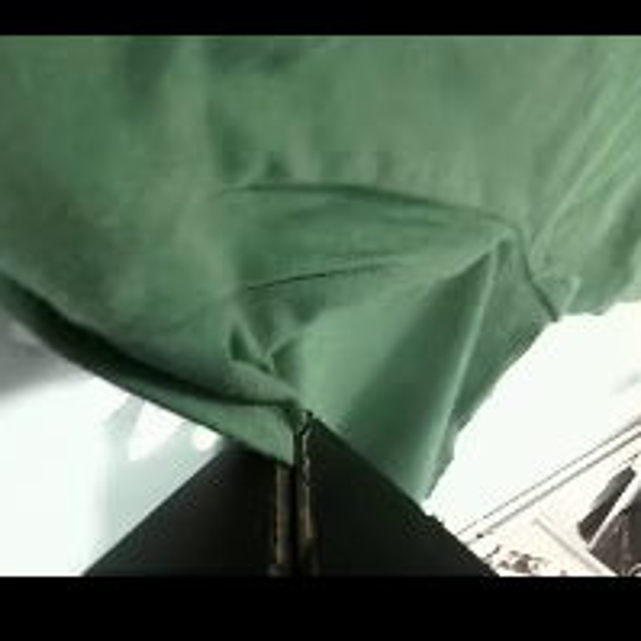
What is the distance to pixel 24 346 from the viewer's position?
141 millimetres

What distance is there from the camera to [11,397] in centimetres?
14.5

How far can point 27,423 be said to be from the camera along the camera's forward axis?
0.152 meters

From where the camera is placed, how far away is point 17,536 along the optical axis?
16.9 centimetres

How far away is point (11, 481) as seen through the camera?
15.8 cm

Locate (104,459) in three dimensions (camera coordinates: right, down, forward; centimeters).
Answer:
(-4.9, 3.1, 17.3)

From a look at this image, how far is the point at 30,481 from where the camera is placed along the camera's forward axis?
0.531ft

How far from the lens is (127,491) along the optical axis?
0.611 feet

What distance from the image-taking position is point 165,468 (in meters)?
0.191

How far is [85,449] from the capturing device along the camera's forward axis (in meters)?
0.167
